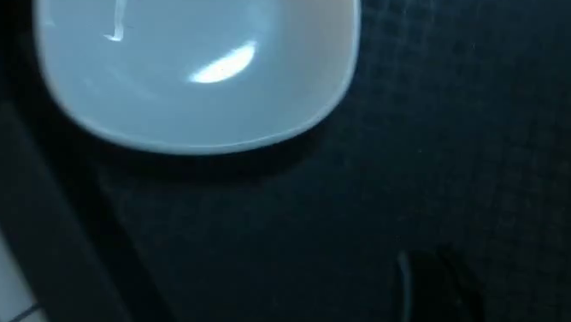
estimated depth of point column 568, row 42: 14 inches.
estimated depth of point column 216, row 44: 13 inches.
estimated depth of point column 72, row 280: 11 inches.
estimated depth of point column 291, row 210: 13 inches.
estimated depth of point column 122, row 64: 12 inches.
